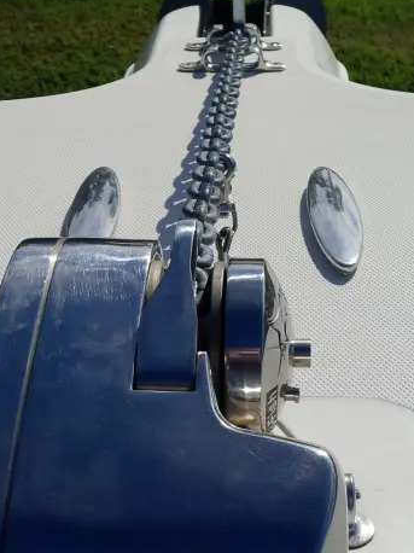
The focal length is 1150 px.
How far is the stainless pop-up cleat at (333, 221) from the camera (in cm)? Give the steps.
Endpoints: (320, 166), (350, 275)
Real size ≈ 10.4 cm
Size in the image = √((350 − 320)² + (275 − 166)²) = 113 px
Distance from the camera = focal length × real size / size in the image = 1150 × 10.4 / 113 = 105.8 cm
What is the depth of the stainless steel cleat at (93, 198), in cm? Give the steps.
Endpoints: (103, 166), (85, 238)
Real size ≈ 6.8 cm
Size in the image = √((103 − 85)² + (238 − 166)²) = 74 px
Distance from the camera = focal length × real size / size in the image = 1150 × 6.8 / 74 = 105.7 cm
